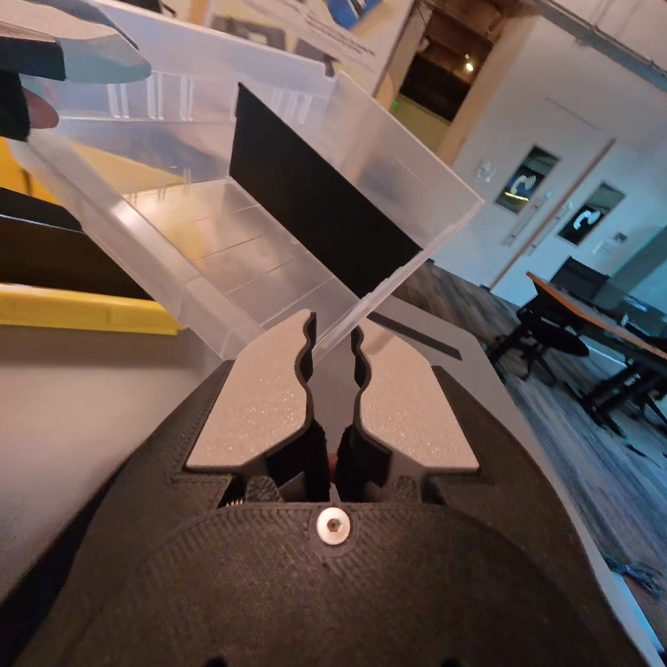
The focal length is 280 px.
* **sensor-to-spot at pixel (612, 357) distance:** 4.4 meters
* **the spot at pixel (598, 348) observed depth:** 4.4 meters
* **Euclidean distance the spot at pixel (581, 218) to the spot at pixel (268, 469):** 5.7 meters
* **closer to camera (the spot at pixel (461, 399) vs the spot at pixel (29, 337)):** the spot at pixel (461, 399)
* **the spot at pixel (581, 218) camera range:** 4.1 meters
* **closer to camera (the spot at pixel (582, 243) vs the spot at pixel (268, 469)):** the spot at pixel (268, 469)
